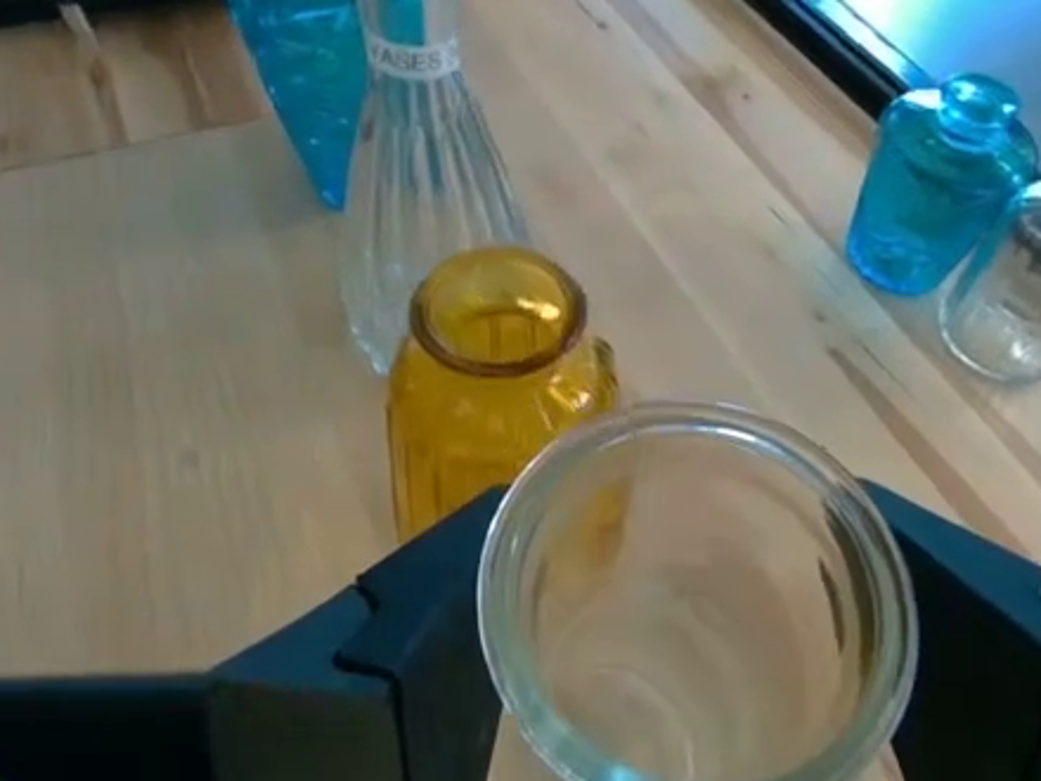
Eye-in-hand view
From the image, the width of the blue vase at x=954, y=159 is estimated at 6.4 cm.
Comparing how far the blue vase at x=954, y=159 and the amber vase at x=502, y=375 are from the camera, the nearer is the amber vase.
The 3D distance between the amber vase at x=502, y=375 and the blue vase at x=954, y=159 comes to 26.6 cm.
